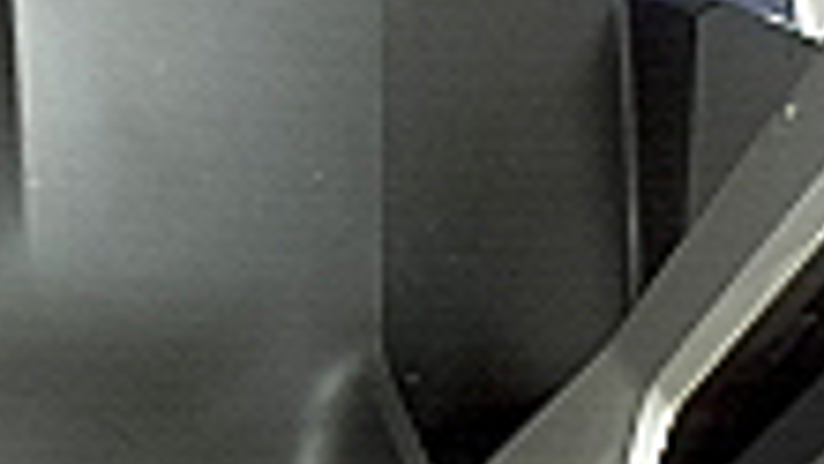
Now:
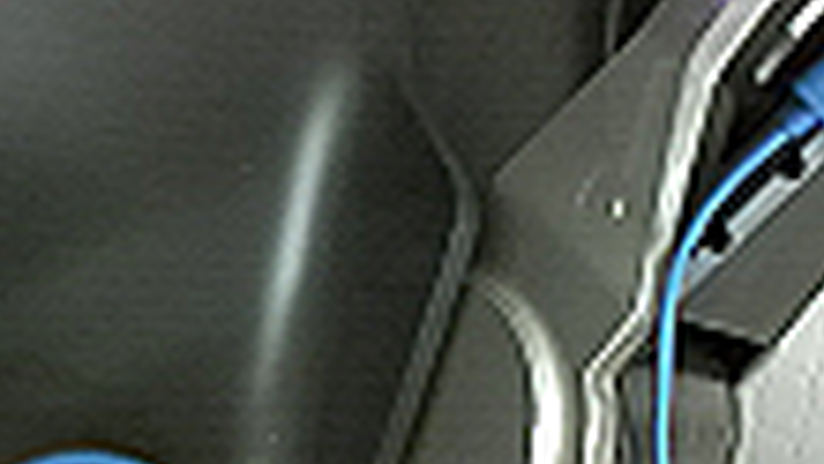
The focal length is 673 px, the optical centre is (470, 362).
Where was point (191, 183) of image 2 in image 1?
out of view
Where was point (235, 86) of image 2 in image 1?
[238, 447]
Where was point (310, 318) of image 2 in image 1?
out of view
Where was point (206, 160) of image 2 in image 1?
out of view
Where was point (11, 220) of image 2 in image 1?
out of view
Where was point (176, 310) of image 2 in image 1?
out of view
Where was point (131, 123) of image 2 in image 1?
out of view
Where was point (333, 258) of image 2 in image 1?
out of view
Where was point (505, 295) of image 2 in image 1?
out of view
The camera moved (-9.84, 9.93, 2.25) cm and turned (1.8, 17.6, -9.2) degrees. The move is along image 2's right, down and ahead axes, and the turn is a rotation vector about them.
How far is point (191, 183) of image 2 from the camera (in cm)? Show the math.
In image 1: out of view, so can't triangulate
Estimated depth: about 19.0 cm
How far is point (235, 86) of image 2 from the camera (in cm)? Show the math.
In image 1: (238, 447)
Lens distortion: small
Corrected for the turn = (238, 447) rotated by (-1.8, -17.6, 9.2) degrees = (-47, 422)
Shift in y = 422 - 86 = 336 px
Pixels from centre = 422 - 362 = 60 px
Depth = (focal length * move down - pixels from centre * move ahead) / shift = (673 * 9.93 - 60 * 2.25) / 336 = (6682.89 - 135) / 336 = 6547.89 / 336 = 19.5 cm
